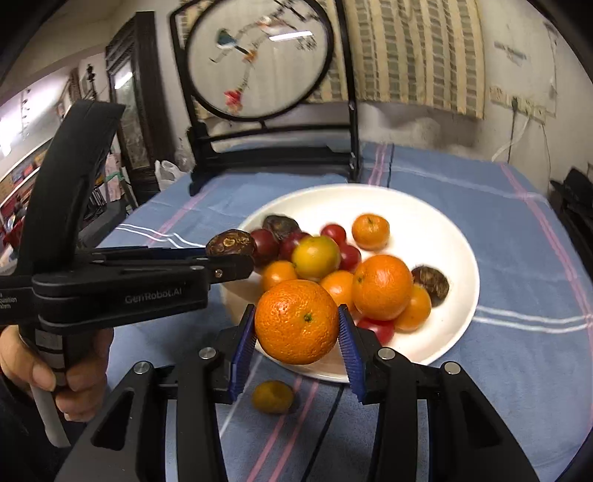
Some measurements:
> Pick the orange at column 297, row 325 as your reference: is the white plate at column 425, row 236 to the left or to the right in the frame?
Right.
> Along the camera's depth axis, is the white plate at column 425, row 236 closer or farther than the orange at column 297, row 325?
Farther.
> Should the red tomato at column 384, row 330 go down or up in the frame in order to reach the white plate at column 425, row 236?
Up.
